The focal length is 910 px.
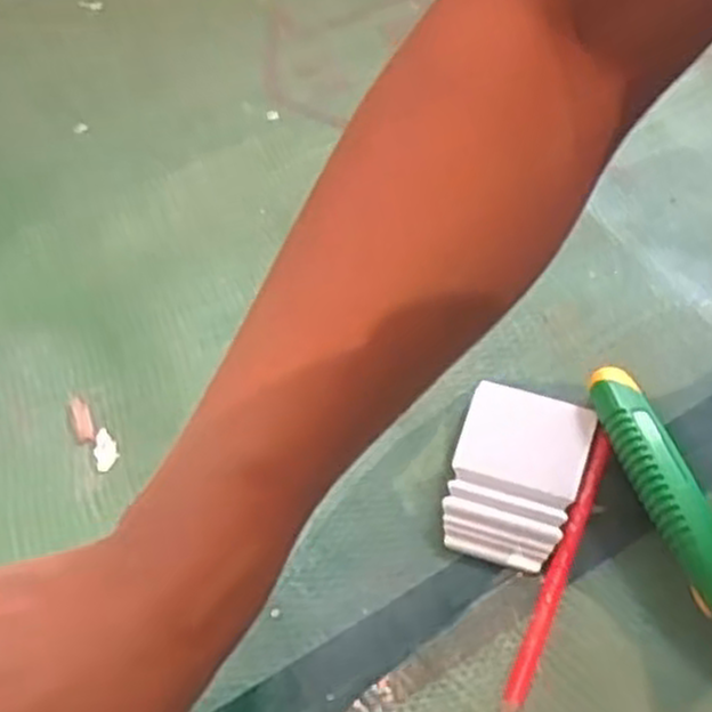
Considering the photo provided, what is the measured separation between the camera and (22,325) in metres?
0.572

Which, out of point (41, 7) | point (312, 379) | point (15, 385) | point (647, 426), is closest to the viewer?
point (312, 379)

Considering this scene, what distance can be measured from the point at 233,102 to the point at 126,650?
469 millimetres

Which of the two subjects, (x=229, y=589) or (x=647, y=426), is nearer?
(x=229, y=589)

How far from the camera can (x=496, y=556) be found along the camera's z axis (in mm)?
474

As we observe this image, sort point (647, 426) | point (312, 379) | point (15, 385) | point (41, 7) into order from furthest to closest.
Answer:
point (41, 7)
point (15, 385)
point (647, 426)
point (312, 379)

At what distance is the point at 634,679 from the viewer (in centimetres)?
43.4

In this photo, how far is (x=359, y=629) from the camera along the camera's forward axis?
46.0cm

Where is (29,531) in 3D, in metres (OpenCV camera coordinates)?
(-0.164, 0.088, 0.486)

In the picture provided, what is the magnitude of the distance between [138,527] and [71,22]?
56.4cm

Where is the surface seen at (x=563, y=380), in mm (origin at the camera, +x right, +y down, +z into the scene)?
(124, 14, 530)

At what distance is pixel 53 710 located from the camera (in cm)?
29.4

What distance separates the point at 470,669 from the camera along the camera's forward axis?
446 millimetres

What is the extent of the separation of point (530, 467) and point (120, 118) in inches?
15.78

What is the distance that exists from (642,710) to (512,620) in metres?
0.074

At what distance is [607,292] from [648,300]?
0.087 ft

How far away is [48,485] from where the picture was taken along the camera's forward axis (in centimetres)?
50.3

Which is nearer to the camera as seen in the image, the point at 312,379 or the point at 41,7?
the point at 312,379

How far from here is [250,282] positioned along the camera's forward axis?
581 mm

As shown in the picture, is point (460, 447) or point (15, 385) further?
point (15, 385)

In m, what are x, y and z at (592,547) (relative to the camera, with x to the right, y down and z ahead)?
(0.125, 0.100, 0.468)

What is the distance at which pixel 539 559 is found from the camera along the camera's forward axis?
470 mm

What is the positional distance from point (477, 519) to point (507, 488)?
23mm
